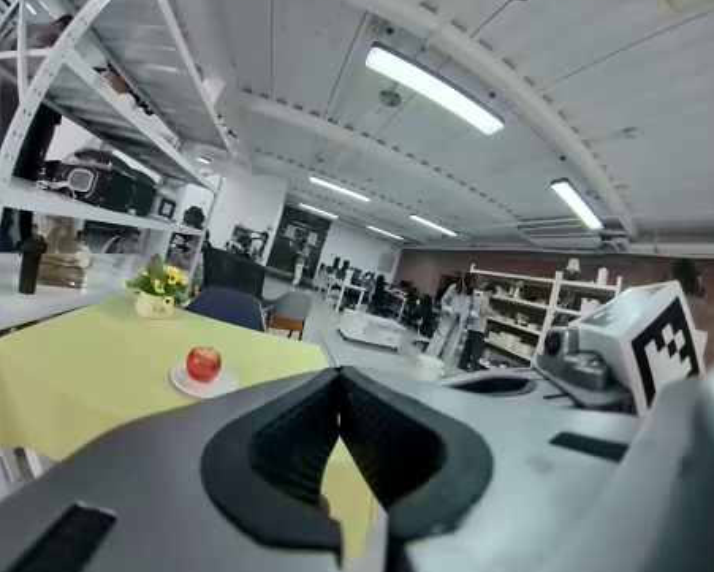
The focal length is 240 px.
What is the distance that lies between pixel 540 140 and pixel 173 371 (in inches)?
128.53

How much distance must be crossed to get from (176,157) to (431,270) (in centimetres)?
562.5

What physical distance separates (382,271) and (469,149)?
3392 mm

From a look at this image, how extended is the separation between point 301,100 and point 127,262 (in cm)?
268.9

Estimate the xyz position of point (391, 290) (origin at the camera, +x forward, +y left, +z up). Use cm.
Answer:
(536.0, -77.7, -11.2)

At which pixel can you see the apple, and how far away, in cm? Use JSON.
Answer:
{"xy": [203, 362], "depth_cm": 45.5}

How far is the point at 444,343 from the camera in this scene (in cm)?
344.5

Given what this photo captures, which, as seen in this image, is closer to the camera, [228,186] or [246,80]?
[246,80]

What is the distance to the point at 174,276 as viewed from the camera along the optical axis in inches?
25.48

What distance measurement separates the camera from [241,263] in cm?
143.9

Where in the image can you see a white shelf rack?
[37,194]

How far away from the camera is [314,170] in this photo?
4676 mm

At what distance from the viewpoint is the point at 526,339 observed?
3986 mm

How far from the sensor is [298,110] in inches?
103.65

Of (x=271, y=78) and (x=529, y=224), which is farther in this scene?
(x=529, y=224)

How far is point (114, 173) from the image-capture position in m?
0.688

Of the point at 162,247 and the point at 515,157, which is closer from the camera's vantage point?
the point at 162,247

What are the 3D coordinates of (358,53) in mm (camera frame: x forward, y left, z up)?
(1541, -66, 2042)

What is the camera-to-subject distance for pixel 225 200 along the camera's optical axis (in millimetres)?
4516
